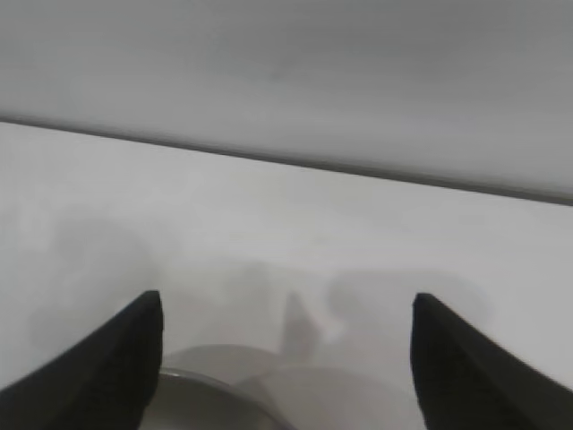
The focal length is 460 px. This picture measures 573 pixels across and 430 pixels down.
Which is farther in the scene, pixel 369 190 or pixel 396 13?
pixel 369 190

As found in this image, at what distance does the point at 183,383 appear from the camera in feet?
0.823

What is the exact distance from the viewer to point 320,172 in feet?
1.180

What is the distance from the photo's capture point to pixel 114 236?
37.5 centimetres

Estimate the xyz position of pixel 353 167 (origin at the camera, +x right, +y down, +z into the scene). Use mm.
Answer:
(53, -32, 383)

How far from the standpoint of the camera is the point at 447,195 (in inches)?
12.94

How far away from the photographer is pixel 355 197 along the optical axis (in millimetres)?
343

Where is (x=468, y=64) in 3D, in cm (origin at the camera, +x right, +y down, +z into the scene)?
(10.2, -7.9, 26.2)

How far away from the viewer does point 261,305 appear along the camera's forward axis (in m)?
0.327

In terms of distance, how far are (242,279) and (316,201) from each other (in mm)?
81

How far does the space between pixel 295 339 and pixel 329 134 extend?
158 mm

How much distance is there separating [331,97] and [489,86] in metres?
0.102

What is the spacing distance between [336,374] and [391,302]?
59 mm

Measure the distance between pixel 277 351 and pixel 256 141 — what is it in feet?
0.584

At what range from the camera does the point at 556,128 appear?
0.288 metres

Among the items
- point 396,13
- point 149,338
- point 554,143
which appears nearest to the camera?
point 149,338

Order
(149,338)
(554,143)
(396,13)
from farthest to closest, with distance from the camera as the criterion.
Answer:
(554,143), (396,13), (149,338)

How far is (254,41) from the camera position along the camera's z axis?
29.5 centimetres

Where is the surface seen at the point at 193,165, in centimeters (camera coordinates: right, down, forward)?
(-8.1, -3.4, 38.8)

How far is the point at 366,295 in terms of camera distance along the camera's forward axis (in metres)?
0.312

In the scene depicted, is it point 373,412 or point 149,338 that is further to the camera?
point 373,412

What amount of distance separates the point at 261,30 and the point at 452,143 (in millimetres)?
155
